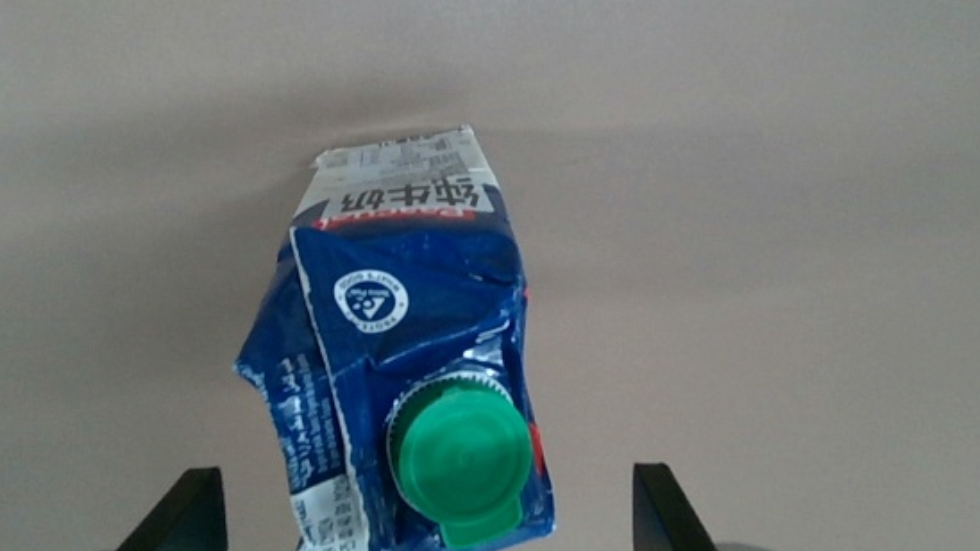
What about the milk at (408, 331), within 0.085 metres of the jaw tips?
Yes.
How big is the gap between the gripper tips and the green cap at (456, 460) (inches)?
0.7 inches.
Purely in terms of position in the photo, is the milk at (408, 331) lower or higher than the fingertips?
Higher.
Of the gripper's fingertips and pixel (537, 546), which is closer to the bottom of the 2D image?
Pixel (537, 546).
